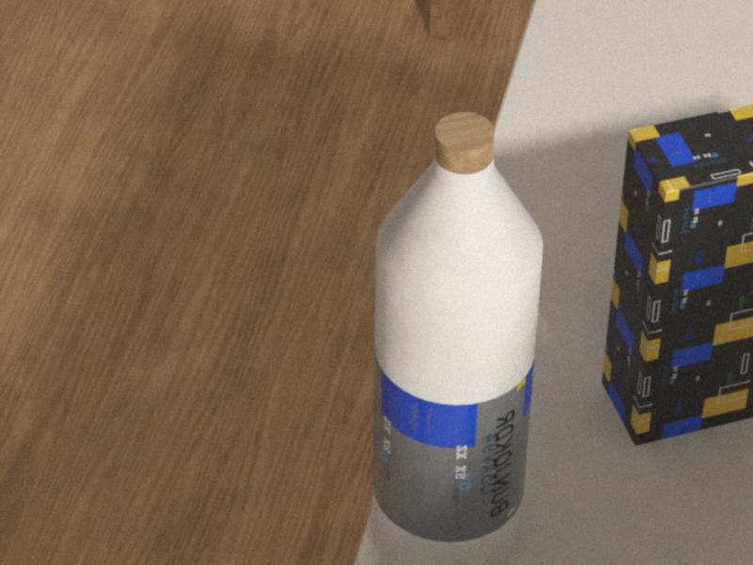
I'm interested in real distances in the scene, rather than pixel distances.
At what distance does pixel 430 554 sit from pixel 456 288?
0.212 meters

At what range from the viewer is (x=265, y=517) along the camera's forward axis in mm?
2718

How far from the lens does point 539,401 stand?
5.175 ft

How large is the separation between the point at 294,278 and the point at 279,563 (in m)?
0.427

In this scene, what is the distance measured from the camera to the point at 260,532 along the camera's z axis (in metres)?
2.703

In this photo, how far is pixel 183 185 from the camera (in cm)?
309.0

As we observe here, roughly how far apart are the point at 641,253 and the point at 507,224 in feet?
0.582

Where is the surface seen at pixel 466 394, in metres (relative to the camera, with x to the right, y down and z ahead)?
(0.048, 0.060, 1.359)

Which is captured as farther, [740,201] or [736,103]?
[736,103]

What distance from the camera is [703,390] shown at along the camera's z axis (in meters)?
1.534

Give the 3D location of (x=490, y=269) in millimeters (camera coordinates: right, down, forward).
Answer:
(59, -7, 1308)

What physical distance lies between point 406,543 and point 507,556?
0.065m

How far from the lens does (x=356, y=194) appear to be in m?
3.081

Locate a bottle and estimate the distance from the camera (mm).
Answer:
(454, 358), 1339 mm

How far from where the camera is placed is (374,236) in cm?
302.9

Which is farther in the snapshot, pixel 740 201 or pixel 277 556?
pixel 277 556

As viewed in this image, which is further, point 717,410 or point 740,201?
point 717,410

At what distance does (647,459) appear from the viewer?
154.4 cm
